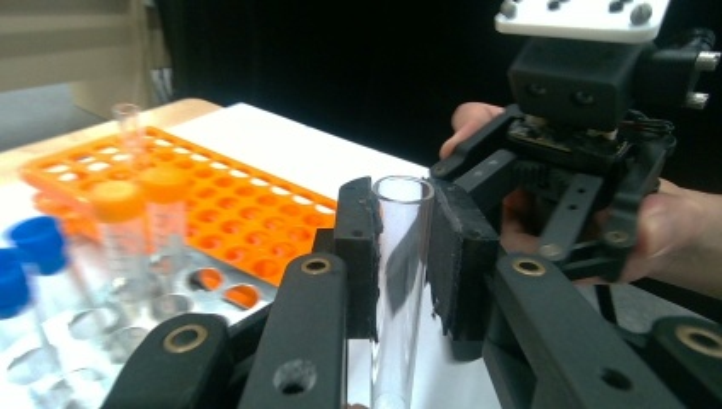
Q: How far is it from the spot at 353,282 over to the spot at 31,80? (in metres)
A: About 1.740 metres
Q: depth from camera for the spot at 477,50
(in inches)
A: About 37.9 inches
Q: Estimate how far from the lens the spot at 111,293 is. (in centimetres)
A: About 17.8 centimetres
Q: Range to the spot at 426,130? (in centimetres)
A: About 111.5 centimetres
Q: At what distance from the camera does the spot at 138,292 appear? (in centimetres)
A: About 18.1 centimetres
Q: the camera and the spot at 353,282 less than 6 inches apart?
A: Yep
